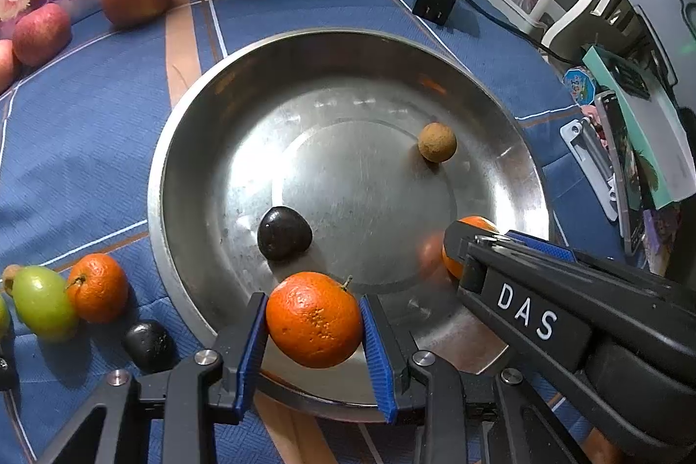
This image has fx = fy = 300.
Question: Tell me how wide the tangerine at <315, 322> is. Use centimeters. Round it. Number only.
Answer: 3

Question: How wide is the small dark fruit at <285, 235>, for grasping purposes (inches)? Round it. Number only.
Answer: 1

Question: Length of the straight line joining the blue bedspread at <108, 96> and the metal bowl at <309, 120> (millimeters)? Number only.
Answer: 156

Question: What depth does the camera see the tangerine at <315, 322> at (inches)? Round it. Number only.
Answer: 4

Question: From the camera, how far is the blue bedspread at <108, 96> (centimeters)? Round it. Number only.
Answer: 18

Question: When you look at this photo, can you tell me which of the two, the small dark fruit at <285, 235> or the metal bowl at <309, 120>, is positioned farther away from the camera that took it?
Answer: metal bowl

